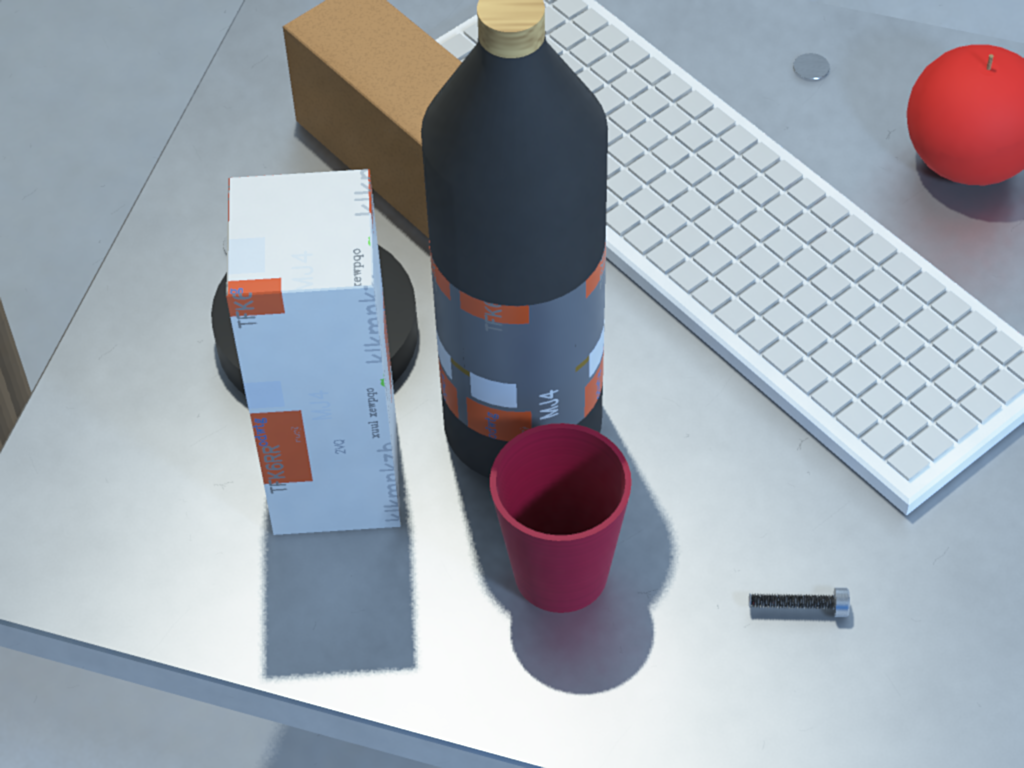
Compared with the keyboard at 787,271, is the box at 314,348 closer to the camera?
Yes

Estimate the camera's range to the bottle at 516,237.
About 1.040 m

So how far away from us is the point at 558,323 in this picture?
About 1.100 m

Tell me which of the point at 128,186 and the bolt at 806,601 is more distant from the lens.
The point at 128,186

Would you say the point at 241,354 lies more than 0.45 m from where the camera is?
Yes

